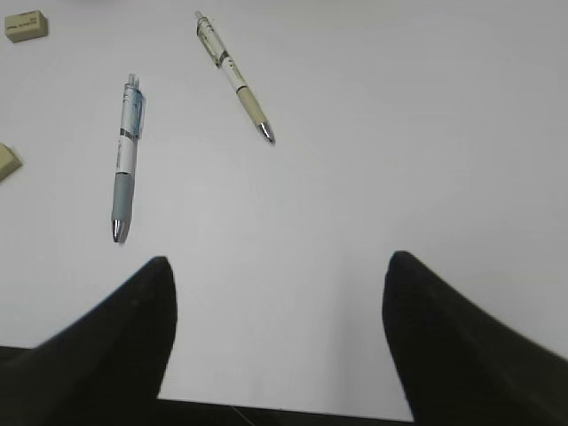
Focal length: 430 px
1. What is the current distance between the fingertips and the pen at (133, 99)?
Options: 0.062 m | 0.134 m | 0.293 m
0.293 m
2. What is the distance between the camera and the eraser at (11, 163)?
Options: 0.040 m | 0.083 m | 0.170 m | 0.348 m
0.348 m
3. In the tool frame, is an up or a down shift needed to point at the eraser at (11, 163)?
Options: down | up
down
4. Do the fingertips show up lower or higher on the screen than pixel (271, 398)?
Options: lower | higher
higher
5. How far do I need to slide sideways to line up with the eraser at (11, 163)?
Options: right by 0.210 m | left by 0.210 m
left by 0.210 m
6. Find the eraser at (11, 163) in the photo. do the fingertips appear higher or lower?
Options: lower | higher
lower
